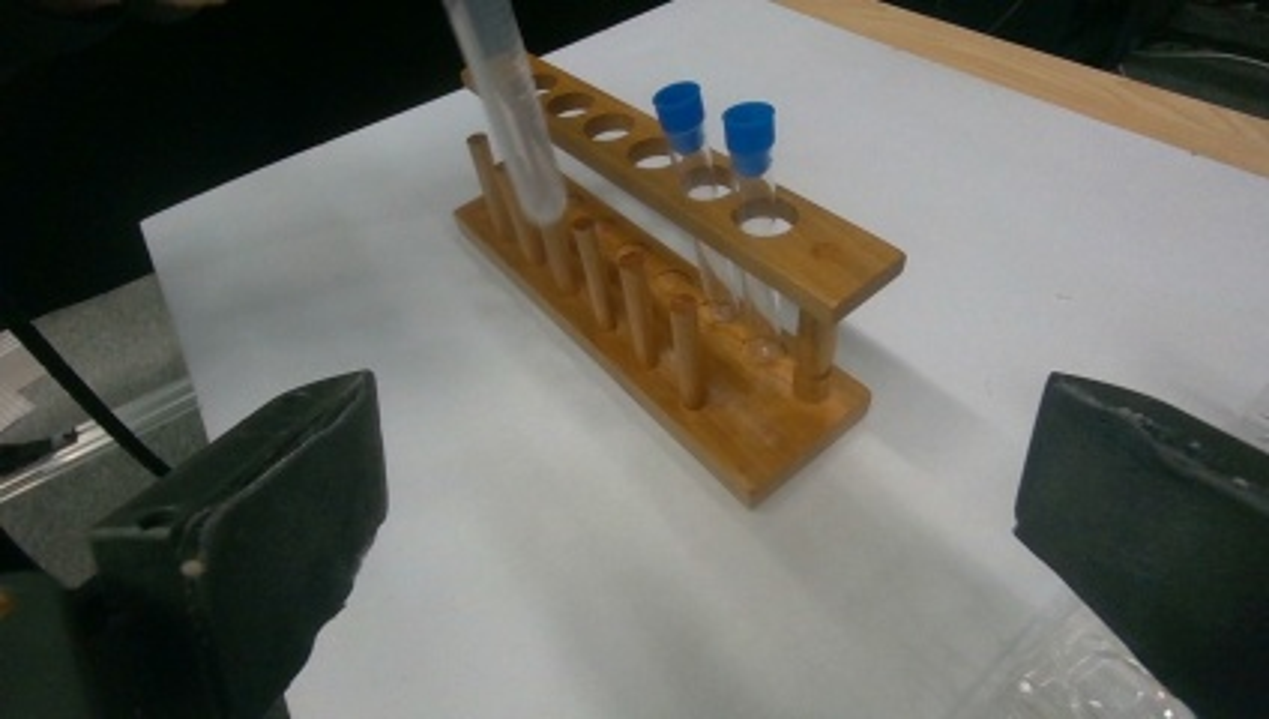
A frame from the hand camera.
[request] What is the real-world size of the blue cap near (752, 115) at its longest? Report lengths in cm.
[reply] around 2.2 cm
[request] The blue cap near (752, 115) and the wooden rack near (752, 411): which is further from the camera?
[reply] I think the wooden rack.
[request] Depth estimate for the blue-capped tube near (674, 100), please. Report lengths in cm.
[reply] Its depth is about 21.6 cm.
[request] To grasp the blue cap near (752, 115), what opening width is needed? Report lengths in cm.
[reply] About 1.5 cm across.
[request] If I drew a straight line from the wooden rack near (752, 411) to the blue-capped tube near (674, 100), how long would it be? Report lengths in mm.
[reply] Somewhere around 120 mm.
